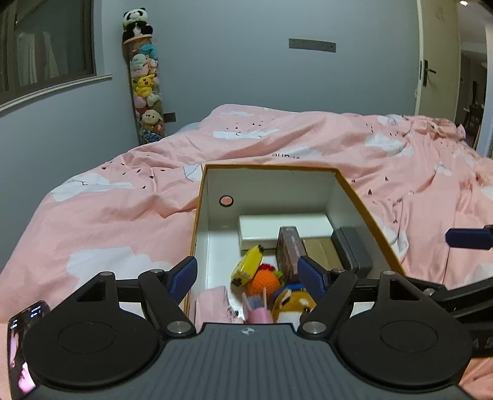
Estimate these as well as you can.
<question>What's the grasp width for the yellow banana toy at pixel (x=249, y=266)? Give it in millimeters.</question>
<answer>Maybe 26 millimeters.</answer>
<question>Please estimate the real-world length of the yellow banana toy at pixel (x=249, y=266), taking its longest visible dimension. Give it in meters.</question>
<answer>That's around 0.065 meters.</answer>
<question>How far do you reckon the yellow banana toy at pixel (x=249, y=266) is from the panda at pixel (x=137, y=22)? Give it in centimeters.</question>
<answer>Looks like 208.8 centimeters.</answer>
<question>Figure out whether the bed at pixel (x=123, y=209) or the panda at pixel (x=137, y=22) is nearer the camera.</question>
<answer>the bed</answer>
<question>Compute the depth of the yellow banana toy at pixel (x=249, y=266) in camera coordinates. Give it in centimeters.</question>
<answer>28.4 centimeters from the camera.</answer>
